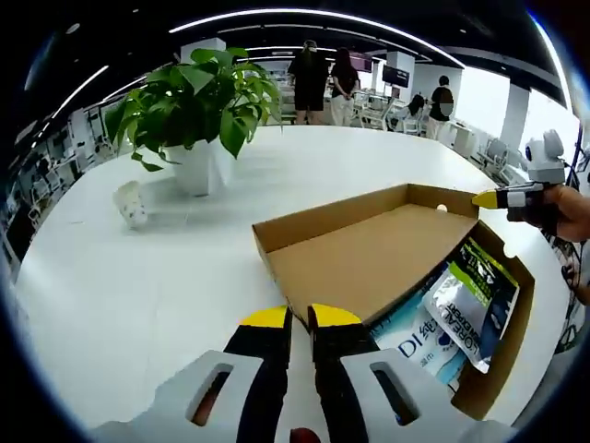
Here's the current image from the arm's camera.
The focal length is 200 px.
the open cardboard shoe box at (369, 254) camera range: 8.2 in.
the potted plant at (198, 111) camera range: 9.4 in.
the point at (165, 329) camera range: 6.7 in.
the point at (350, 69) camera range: 79.3 in.
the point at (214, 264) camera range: 10.0 in.
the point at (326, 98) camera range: 95.4 in.
